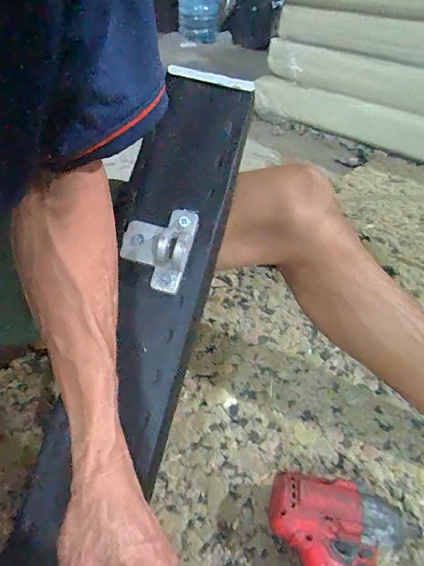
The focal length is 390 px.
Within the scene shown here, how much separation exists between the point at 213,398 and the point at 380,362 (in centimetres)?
20.8

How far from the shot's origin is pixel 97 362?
0.998 feet

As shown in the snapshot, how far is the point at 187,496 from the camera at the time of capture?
16.41 inches

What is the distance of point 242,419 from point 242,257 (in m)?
0.204

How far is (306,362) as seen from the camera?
0.561 meters

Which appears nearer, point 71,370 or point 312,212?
point 71,370

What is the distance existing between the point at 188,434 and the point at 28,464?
18.0 cm

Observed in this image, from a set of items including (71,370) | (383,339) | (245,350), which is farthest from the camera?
(245,350)

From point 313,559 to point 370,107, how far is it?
1.205 m

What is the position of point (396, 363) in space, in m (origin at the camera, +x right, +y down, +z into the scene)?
(0.206, 0.090, 0.436)

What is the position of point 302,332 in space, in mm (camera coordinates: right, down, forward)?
(140, 77, 605)

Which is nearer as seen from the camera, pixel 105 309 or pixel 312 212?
pixel 105 309

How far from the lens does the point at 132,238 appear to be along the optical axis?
378 mm

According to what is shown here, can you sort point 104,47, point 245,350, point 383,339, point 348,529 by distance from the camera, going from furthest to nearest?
point 245,350 > point 383,339 > point 348,529 > point 104,47

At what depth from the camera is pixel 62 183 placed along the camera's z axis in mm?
310

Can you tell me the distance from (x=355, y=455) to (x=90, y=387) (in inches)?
13.28

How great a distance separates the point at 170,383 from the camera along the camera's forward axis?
361mm

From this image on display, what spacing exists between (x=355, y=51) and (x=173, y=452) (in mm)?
1311

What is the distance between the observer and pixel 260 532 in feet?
1.297

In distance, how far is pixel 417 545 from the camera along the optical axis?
0.396 m

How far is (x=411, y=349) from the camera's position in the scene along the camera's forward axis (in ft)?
1.438

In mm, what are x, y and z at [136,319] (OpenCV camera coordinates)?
(-72, 35, 368)
